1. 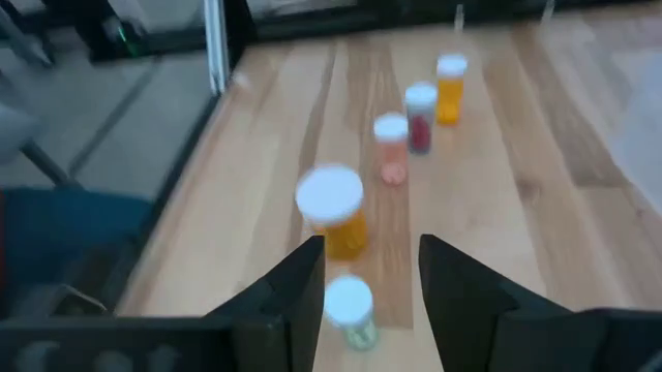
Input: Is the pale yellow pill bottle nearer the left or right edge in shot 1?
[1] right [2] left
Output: [1]
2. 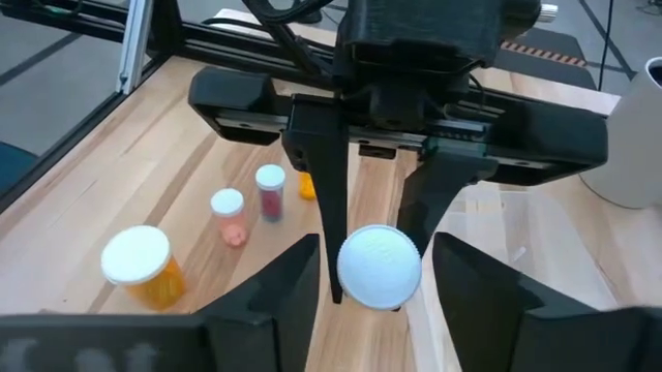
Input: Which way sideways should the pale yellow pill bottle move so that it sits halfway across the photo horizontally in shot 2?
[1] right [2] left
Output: [1]
